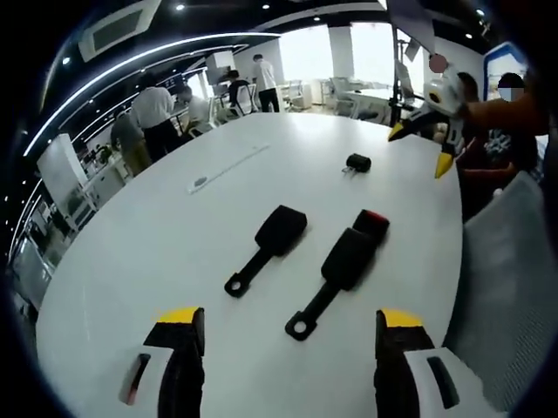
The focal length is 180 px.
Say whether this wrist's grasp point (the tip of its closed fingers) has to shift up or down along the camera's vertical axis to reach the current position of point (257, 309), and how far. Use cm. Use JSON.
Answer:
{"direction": "down", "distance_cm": 5.5}

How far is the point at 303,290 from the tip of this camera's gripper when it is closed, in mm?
117

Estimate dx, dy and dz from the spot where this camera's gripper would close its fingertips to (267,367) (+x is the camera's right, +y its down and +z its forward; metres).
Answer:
(-0.027, 0.109, 0.047)

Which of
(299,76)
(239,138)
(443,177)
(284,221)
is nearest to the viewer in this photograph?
(284,221)

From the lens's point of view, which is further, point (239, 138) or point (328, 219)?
point (239, 138)

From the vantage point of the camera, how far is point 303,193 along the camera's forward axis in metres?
0.363

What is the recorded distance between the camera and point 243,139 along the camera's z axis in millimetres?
654

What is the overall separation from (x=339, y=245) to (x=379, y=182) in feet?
0.717

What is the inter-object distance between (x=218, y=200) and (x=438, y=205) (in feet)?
1.583

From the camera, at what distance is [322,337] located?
18.1 cm

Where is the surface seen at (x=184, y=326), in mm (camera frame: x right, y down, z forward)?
(-52, 54, 71)

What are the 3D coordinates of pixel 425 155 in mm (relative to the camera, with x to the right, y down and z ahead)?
(444, -212, 446)

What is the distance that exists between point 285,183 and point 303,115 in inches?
25.52

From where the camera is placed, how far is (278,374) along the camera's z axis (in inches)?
6.07

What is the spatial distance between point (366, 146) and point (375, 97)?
70.28 inches

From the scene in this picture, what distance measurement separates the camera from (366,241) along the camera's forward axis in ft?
0.739

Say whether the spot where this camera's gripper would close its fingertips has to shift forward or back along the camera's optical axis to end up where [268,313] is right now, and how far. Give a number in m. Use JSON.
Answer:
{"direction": "forward", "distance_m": 0.096}

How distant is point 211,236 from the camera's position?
1.037 ft

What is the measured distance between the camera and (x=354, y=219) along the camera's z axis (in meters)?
0.298

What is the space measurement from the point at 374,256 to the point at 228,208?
11.19 inches

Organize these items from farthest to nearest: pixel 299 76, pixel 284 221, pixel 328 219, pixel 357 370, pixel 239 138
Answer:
pixel 299 76, pixel 239 138, pixel 328 219, pixel 284 221, pixel 357 370

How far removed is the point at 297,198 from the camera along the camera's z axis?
1.163 feet

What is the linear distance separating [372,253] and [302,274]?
0.324ft

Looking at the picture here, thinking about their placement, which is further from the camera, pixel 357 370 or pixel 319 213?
pixel 319 213

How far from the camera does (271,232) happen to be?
0.876 feet

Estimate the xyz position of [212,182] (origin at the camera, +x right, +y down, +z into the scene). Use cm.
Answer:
(-19.9, -10.3, 45.3)

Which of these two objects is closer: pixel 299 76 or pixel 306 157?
pixel 306 157
